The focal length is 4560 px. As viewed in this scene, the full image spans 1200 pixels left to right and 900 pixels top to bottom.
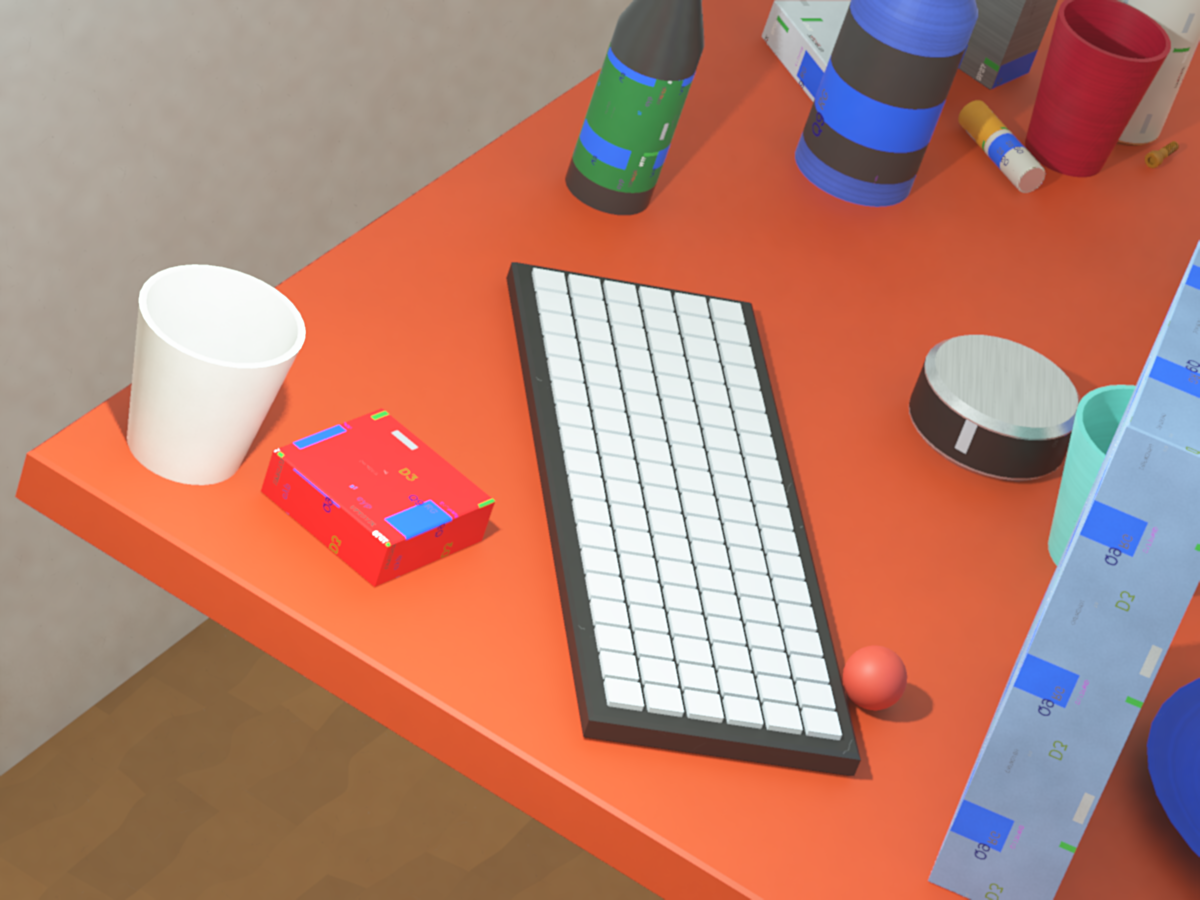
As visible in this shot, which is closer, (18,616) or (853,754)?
(853,754)

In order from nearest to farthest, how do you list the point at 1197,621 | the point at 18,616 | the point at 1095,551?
the point at 1095,551 < the point at 1197,621 < the point at 18,616

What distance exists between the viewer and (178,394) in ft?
6.842

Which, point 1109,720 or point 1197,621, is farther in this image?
point 1197,621

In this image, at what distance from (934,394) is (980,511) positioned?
0.216 ft

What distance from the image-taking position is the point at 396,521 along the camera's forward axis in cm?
210.1

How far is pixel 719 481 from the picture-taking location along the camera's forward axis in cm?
221.6

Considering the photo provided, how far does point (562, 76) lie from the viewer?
11.702 ft

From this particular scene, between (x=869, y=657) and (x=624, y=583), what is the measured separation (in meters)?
0.120

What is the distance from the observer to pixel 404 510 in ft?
6.921

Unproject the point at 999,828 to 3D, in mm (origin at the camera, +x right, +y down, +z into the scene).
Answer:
(177, 167, 2017)

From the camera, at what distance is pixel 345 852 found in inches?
130.91

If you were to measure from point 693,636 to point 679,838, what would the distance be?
12.7 cm

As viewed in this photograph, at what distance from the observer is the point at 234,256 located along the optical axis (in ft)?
10.380

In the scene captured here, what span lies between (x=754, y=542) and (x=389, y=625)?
7.96 inches

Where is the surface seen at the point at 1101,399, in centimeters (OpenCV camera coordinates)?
(24.9, -2.5, 226.5)

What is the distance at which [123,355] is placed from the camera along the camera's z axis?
308.1 cm
